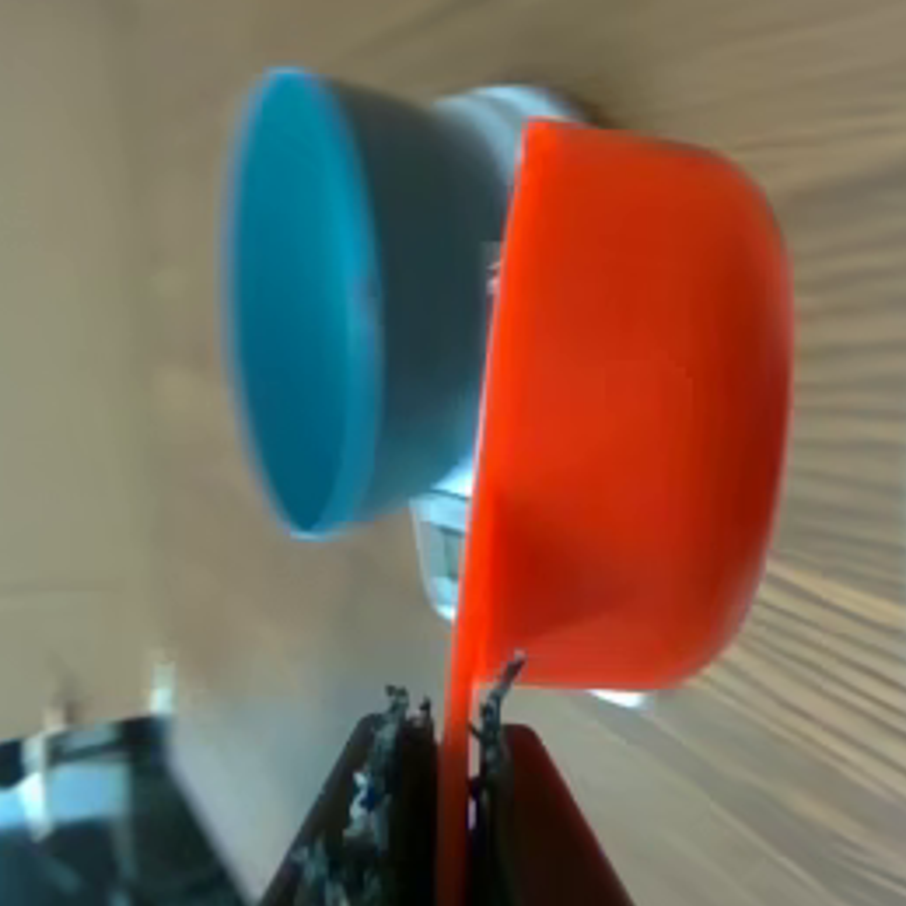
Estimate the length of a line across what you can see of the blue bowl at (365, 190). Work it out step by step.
True size ≈ 14.7 cm
Opposite edges: (323, 533), (382, 96)
Size in pixels = sqrt((382 - 323)^2 + (533 - 96)^2) = 441 px
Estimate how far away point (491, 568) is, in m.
0.103
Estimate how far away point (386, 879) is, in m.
0.067
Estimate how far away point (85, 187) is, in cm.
112.8
